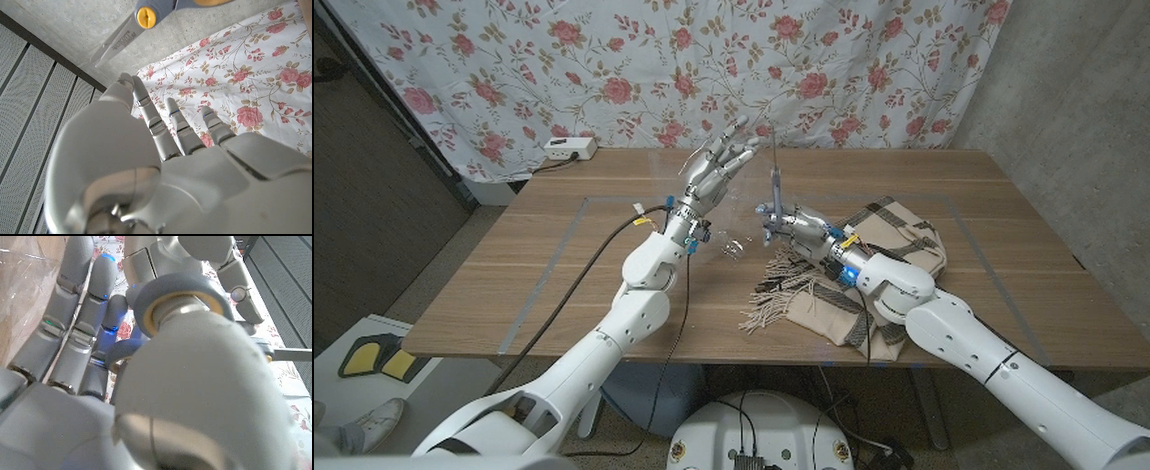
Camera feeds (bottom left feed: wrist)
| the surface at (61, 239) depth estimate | 53.0 cm |
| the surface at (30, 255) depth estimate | 29.4 cm |
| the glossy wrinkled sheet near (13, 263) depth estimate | 25.0 cm |
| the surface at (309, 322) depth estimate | 163.0 cm |
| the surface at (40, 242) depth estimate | 36.7 cm |
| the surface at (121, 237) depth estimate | 106.8 cm |
